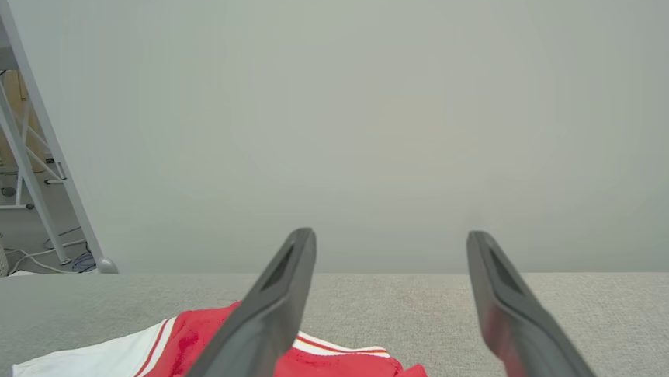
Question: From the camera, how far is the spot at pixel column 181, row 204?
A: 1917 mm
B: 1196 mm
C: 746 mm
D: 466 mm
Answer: C: 746 mm

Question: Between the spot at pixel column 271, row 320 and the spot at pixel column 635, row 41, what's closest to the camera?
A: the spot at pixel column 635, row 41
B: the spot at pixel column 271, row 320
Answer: B: the spot at pixel column 271, row 320

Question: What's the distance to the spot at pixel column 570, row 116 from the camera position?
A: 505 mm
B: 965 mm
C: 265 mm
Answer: A: 505 mm

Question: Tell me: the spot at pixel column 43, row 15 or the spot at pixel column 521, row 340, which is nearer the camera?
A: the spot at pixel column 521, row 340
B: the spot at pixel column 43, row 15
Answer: A: the spot at pixel column 521, row 340

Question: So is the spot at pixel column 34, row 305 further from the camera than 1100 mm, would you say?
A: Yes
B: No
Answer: B: No

